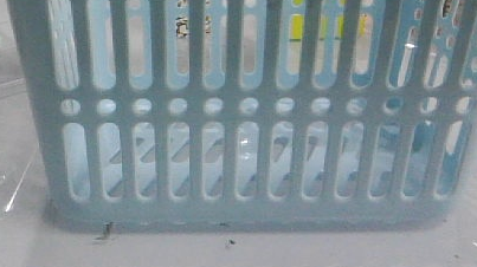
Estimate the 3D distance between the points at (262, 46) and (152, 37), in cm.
5.6
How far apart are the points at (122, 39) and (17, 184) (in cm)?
16.5
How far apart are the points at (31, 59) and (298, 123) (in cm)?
14.6
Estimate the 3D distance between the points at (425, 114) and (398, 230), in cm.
8.4
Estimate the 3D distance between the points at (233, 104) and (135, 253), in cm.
10.7
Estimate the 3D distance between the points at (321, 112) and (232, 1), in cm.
8.0
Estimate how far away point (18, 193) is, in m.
0.39
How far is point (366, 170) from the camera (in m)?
0.33
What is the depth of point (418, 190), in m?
0.34
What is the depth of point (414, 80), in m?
0.31
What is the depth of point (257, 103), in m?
0.31
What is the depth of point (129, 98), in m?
0.31
